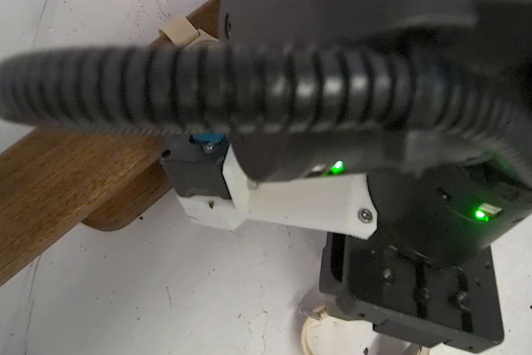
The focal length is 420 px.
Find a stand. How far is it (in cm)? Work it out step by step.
Position in the image: (21, 215)
Edge pixels: (4, 152), (50, 245)
Size in pixels = √((50 − 4)² + (245 − 152)²) = 104 px
Actual size ≈ 5.0 cm
Depth = focal length × actual size / size in pixels = 420 × 5.0 / 104 = 20.2 cm
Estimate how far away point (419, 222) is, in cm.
15.7
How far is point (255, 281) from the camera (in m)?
0.287
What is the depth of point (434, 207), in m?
0.149
